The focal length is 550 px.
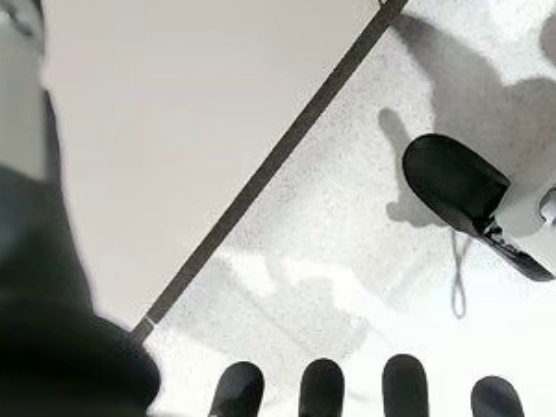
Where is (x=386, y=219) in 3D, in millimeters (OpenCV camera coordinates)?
(106, 11, 535)

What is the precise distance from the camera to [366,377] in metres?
0.524

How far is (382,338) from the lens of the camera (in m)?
0.524

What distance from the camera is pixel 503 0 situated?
20.29 inches

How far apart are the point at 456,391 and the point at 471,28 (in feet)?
1.104

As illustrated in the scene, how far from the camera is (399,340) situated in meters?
0.517

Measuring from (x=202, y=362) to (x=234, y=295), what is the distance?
81 millimetres

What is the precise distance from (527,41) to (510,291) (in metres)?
0.223

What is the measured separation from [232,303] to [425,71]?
0.970ft

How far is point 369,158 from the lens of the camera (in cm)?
54.6

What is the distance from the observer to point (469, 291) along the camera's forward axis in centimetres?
49.9

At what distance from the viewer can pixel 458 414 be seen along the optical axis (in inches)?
19.34

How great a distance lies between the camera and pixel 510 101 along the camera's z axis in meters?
0.506

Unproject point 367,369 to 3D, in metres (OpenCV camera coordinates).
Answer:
(0.089, 0.159, 0.525)

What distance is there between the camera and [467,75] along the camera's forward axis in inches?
20.50

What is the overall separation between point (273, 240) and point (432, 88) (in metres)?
0.211

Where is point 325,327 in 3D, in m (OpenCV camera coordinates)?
(0.047, 0.119, 0.544)
